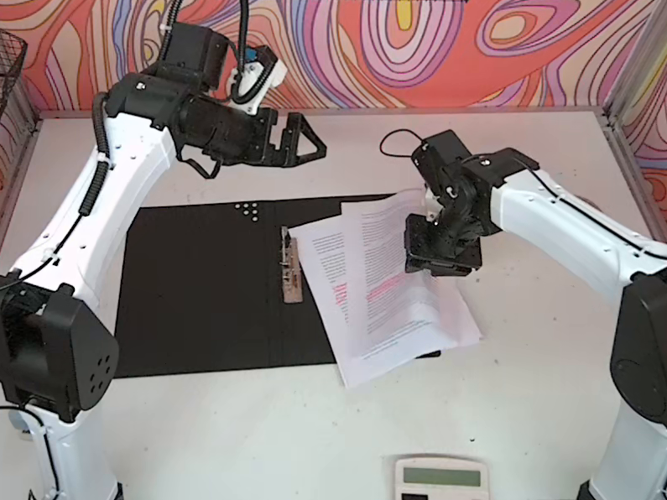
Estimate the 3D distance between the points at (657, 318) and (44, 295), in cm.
48.5
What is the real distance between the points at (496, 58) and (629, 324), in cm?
77.6
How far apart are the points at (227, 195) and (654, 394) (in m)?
0.745
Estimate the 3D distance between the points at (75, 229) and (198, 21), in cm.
69.0
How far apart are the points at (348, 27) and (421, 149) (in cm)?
43.8
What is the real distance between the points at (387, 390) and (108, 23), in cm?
78.9
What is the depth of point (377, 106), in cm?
127.6
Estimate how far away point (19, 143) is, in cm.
124.1
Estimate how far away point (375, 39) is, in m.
1.162
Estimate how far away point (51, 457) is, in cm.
56.3
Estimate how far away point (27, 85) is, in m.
1.217
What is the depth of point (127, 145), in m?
0.557
